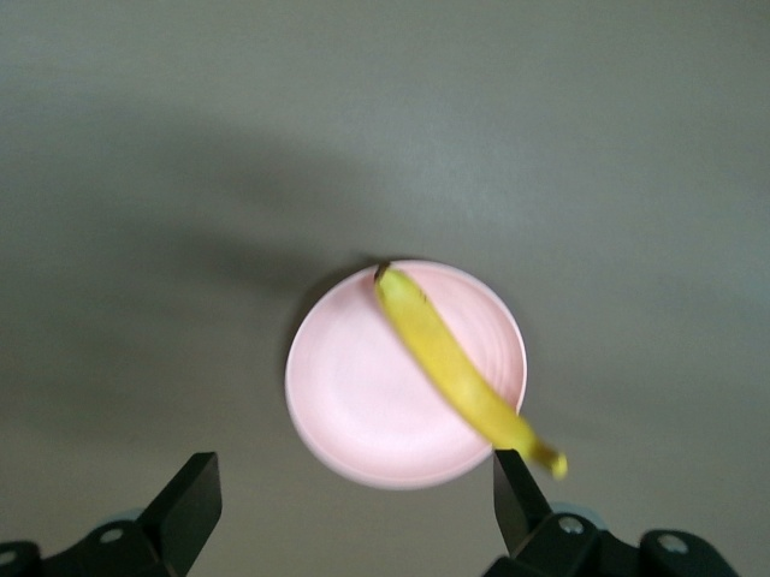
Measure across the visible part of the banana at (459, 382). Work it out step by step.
Real size ≈ 3.6 cm
Opposite edges: (442, 397), (476, 368)
Size in pixels = √((476 - 442)² + (397 - 368)²) = 45 px
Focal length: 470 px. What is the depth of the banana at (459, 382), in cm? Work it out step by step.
Depth = focal length × real size / size in pixels = 470 × 3.6 / 45 = 37.6 cm
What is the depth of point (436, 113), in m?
0.35
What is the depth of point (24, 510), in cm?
41.2
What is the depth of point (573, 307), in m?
0.40
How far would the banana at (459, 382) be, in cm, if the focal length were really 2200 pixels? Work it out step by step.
Depth = focal length × real size / size in pixels = 2200 × 3.6 / 45 = 176.0 cm
